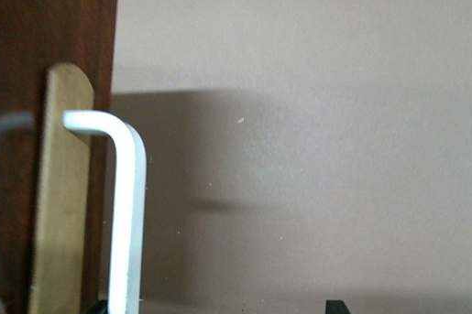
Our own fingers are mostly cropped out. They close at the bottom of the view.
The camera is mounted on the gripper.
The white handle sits 4.9 cm from the gripper's fingertips.
